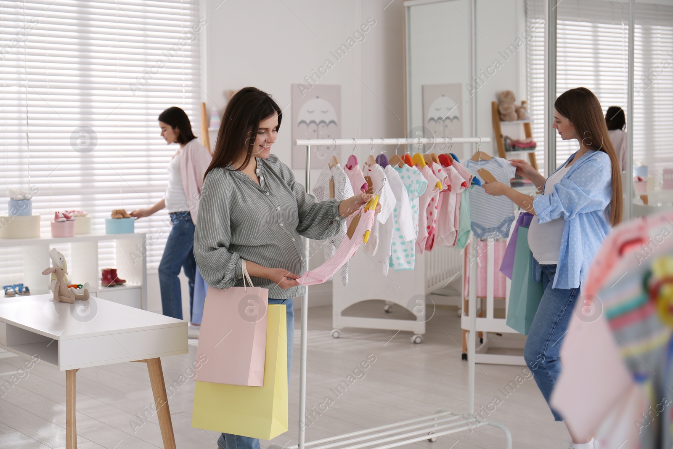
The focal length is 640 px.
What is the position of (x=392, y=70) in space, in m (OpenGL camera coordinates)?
(0.50, 1.37, -5.74)

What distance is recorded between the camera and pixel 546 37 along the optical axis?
163 inches

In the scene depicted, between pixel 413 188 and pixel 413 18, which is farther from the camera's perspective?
pixel 413 18

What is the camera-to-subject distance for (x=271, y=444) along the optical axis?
2.47 metres

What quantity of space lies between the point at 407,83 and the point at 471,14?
30.6 inches

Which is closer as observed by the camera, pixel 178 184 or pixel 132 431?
pixel 132 431

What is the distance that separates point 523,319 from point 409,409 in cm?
88

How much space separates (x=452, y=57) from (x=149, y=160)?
2.43m

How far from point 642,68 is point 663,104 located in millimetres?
253

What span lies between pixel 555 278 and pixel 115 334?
1.45 m

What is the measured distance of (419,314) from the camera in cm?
439

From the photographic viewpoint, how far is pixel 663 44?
365 centimetres

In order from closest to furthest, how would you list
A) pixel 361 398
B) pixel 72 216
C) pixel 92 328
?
pixel 92 328 < pixel 361 398 < pixel 72 216

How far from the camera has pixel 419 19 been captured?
5191 mm

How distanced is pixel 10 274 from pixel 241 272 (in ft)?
9.52

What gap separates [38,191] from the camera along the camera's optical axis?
4.32 metres

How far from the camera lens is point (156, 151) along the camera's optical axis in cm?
481

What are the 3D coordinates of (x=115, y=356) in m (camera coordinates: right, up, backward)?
(-0.69, -0.41, -2.01)

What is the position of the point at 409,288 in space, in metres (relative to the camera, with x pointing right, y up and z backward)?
(0.50, -0.44, -4.41)

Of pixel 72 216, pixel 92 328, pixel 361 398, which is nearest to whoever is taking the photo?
pixel 92 328

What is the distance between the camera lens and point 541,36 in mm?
4262

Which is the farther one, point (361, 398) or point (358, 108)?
point (358, 108)

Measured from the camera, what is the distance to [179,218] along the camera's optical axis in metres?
4.23
